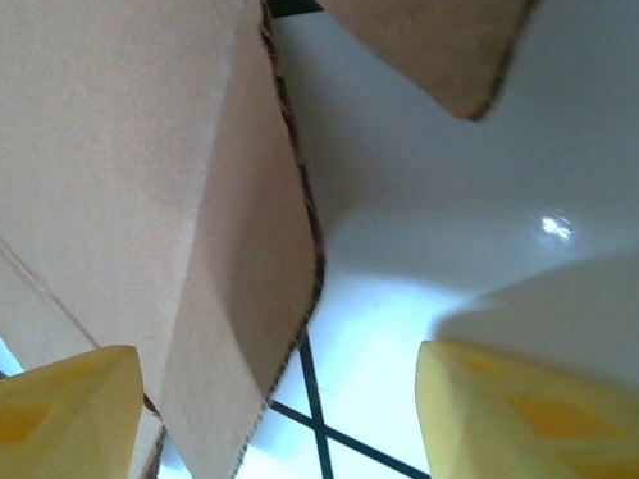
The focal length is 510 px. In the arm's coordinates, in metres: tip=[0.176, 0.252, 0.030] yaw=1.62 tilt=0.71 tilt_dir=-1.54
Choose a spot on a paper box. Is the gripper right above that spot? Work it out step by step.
Paper box: at (87, 127)
Spot straight below the gripper: (333, 319)
Error right in the picture ≈ -0.079 m
Error up in the picture ≈ 0.027 m
Picture right, in the arm's axes = (cos(yaw), sin(yaw)) = (cos(1.62), sin(1.62)) = (-0.049, 0.999)
Picture up, in the arm's axes = (-sin(yaw), cos(yaw)) = (-0.999, -0.049)
Move = error right × picture right + error up × picture up = -0.079 × (-0.049, 0.999) + 0.027 × (-0.999, -0.049) = (-0.023, -0.080) m
Goal = tip + move = (0.176, 0.252) + (-0.023, -0.080) = (0.153, 0.172) m
Length of the move = √((-0.023)² + (-0.080)²) = 0.083 m
Lined up (within 0.02 m)? 0.083 ≥ 0.02, so no
